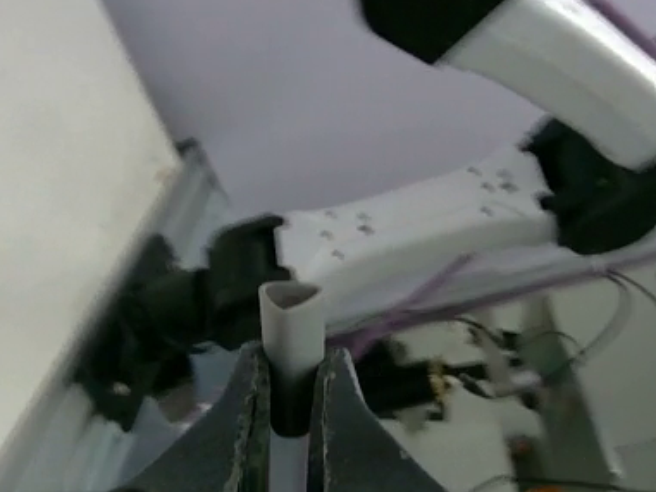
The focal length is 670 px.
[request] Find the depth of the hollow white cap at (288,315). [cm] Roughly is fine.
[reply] Maybe 13 cm.
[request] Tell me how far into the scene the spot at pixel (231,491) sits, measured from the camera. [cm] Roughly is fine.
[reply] That's 7 cm.
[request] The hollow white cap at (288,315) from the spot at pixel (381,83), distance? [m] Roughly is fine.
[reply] ~0.66 m
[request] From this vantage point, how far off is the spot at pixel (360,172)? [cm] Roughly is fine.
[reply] Roughly 81 cm from the viewpoint.
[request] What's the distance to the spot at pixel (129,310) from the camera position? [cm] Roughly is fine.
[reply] Depth: 53 cm.
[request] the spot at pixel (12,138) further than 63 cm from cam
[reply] no
